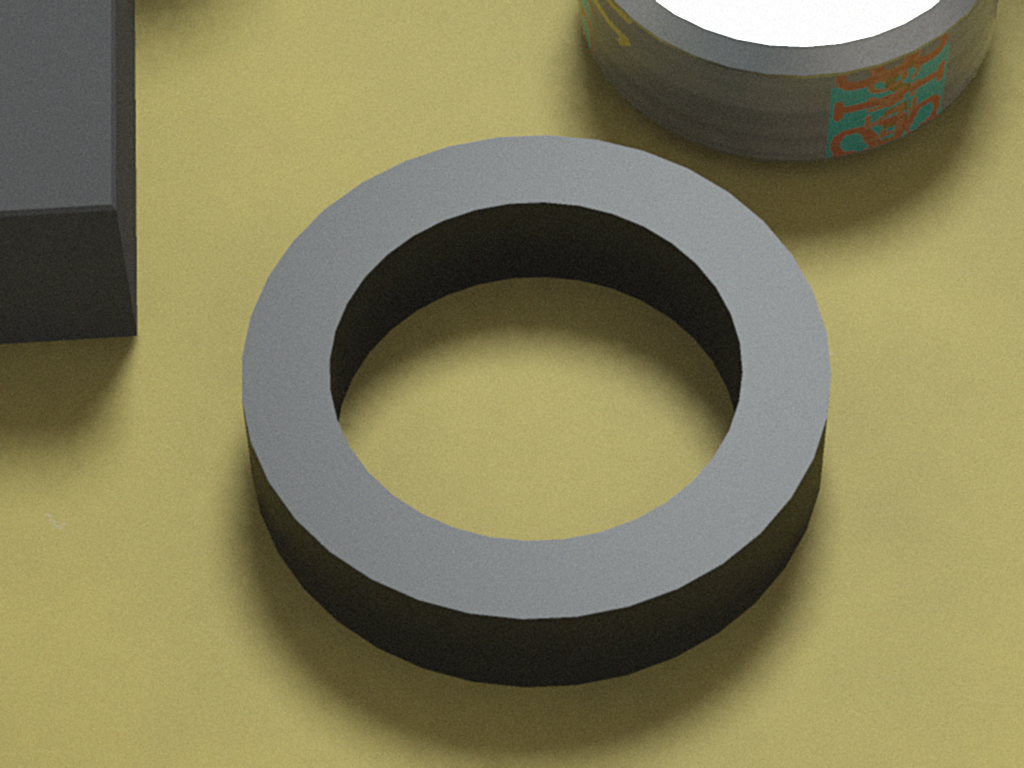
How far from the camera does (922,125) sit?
734mm

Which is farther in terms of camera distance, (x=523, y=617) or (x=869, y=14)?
(x=869, y=14)

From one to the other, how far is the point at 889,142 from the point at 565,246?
0.234ft

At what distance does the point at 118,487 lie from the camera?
0.693m

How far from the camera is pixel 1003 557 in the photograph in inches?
26.82

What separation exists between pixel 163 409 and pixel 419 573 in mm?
76

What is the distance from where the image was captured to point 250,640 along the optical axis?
0.674 metres

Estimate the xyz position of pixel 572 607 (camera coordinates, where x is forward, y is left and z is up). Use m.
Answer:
(0.648, -0.011, -0.039)

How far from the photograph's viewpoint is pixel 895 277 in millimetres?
718

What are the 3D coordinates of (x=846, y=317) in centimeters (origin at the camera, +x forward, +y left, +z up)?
(71.3, -6.5, 1.3)

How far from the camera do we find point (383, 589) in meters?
0.653

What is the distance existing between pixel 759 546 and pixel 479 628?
0.173 feet

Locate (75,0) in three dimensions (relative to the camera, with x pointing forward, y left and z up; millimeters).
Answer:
(707, 84, 73)

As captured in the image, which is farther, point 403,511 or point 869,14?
point 869,14

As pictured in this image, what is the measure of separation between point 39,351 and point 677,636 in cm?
14.0

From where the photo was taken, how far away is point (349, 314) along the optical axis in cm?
69.1

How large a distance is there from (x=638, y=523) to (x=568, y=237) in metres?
0.074

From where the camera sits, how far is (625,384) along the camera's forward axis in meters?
0.705

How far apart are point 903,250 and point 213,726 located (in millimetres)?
168

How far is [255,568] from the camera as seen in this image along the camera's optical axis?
2.239 ft
